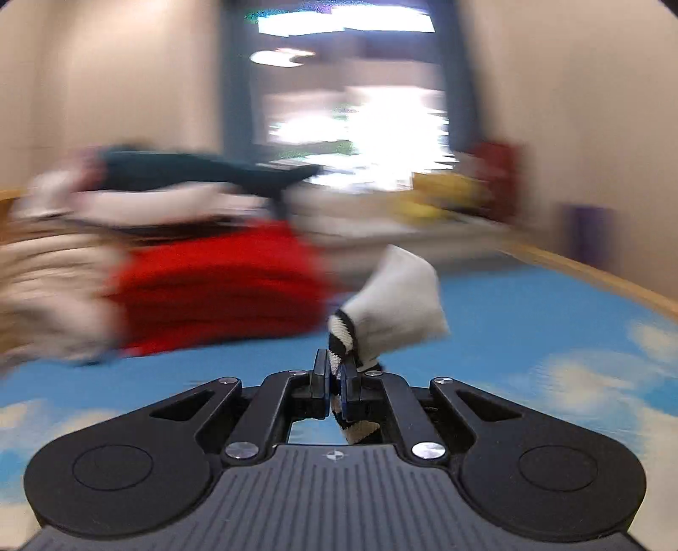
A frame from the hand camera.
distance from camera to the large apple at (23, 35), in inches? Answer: I don't see the large apple anywhere in the frame.
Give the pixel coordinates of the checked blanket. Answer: This photo doesn't show any checked blanket.
